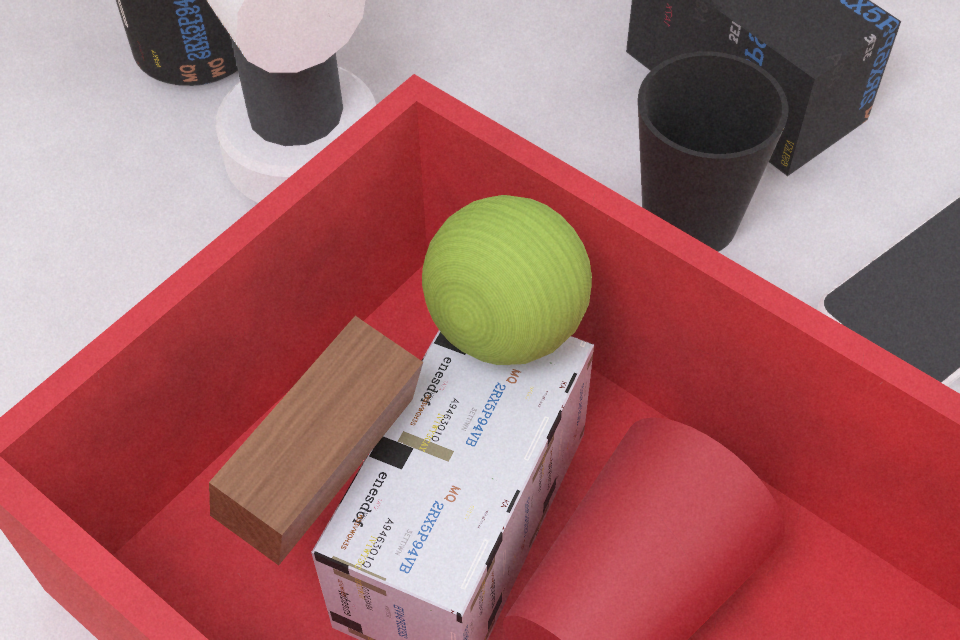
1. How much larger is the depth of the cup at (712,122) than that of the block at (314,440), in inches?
Approximately 7.4 inches
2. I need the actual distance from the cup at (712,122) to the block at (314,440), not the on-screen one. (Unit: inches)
Approximately 11.9 inches
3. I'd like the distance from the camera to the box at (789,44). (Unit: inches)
Approximately 25.8 inches
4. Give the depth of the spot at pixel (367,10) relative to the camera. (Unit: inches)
Approximately 30.9 inches
